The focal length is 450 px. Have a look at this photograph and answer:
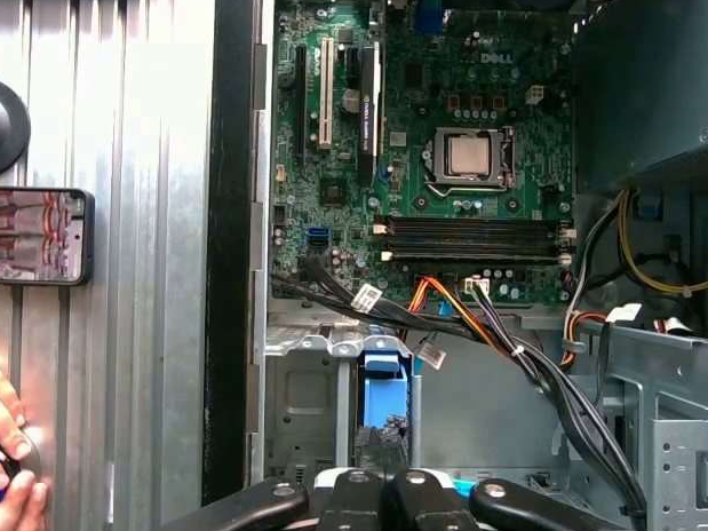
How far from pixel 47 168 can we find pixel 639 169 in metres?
0.454

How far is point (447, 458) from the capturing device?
1.250ft

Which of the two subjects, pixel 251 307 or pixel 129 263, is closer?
pixel 251 307

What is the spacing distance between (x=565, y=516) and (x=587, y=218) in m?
0.332

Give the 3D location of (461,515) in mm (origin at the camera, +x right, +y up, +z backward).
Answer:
(23, -53, -95)

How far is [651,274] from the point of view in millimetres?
379

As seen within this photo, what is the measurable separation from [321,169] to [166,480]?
287 millimetres

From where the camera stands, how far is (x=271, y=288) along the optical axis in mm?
360

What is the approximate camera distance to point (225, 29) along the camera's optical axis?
20.8 centimetres

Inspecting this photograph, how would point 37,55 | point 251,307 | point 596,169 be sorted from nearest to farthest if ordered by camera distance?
point 251,307 → point 596,169 → point 37,55

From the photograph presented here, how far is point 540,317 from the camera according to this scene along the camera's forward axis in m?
0.374

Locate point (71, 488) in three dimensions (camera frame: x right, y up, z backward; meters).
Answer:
(-0.234, -0.185, -0.369)

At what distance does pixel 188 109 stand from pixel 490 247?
0.903 feet

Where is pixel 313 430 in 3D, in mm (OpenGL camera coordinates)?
(-33, -136, -371)

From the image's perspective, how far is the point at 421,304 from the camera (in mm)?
325

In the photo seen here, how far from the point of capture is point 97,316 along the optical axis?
1.221 feet

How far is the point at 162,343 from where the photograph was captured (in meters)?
0.374

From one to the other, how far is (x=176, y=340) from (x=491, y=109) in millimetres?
321

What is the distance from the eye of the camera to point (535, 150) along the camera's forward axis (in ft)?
1.216

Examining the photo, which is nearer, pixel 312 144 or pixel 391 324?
pixel 391 324

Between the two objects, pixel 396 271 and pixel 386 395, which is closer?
pixel 386 395

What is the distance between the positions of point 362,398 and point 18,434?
31.0cm

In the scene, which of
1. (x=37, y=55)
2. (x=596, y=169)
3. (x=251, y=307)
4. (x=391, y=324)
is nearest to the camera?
(x=251, y=307)
